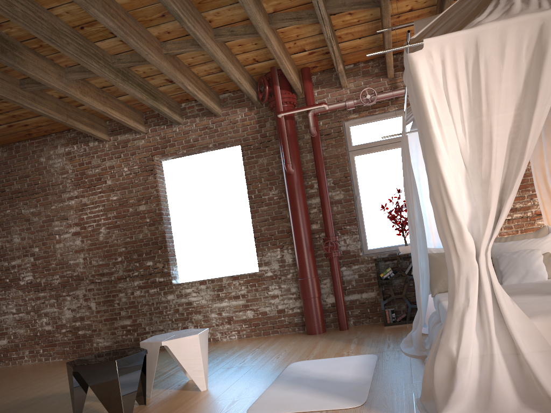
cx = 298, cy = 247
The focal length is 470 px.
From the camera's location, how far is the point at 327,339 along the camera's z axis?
18.3ft

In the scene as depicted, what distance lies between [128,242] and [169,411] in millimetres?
3802

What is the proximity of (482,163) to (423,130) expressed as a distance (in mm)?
369

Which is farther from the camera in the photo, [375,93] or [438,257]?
[375,93]

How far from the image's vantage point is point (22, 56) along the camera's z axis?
4.62 meters

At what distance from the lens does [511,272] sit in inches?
163

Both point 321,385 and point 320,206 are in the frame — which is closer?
point 321,385

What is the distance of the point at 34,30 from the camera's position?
158 inches

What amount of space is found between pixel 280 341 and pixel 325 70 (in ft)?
11.6

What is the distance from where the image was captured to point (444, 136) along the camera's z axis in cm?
255

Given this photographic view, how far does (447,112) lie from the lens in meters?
2.58

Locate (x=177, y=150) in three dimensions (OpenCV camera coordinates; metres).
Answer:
(-1.72, -1.36, 6.68)

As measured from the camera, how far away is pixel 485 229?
253 cm

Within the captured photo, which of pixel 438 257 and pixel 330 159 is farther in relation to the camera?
pixel 330 159

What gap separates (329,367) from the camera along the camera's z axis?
4184 millimetres

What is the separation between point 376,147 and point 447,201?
378 cm

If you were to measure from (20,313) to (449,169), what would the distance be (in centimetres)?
707

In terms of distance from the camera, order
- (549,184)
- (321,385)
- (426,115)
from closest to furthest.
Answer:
(426,115) < (321,385) < (549,184)

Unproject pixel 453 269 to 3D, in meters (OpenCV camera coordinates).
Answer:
(0.85, 0.12, 2.61)

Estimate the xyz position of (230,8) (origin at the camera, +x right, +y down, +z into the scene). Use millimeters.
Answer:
(-667, -2289, 4550)

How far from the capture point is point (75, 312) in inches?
278

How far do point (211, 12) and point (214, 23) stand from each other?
0.69 ft

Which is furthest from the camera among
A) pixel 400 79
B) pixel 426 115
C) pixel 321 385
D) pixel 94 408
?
pixel 400 79
